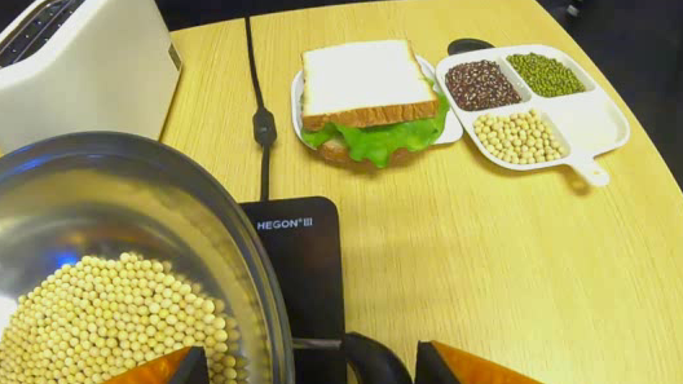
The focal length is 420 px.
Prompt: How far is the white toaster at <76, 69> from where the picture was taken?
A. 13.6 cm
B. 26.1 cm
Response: B

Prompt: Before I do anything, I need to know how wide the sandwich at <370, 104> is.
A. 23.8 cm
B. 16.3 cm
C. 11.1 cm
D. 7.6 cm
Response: C

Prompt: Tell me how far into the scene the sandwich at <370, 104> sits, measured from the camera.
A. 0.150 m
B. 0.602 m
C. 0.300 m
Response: C

